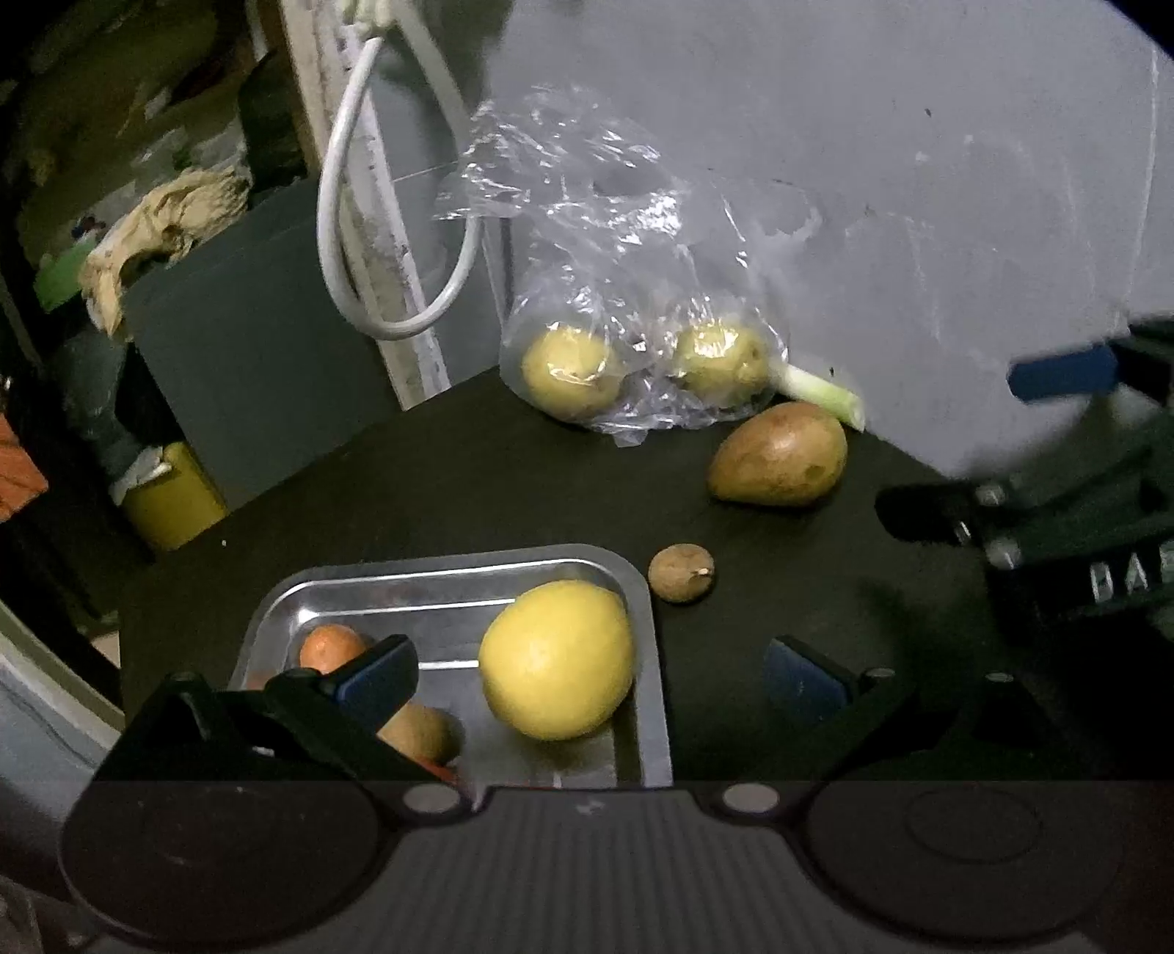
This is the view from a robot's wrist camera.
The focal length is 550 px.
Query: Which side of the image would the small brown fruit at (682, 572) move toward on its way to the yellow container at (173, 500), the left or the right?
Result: left
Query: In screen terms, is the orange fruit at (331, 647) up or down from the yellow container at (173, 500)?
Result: down
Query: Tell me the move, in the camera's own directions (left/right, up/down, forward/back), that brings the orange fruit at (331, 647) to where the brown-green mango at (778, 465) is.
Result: 20.5 centimetres to the right, 8.2 centimetres up, 3.2 centimetres forward
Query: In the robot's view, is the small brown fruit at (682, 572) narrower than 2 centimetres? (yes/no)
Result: no
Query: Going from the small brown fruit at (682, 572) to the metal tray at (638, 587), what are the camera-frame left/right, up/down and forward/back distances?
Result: 1.8 centimetres to the left, 0.7 centimetres down, 0.7 centimetres forward
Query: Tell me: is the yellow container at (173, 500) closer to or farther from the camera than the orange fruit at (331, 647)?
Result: farther
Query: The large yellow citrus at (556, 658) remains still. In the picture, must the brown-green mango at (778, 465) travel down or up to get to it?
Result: down
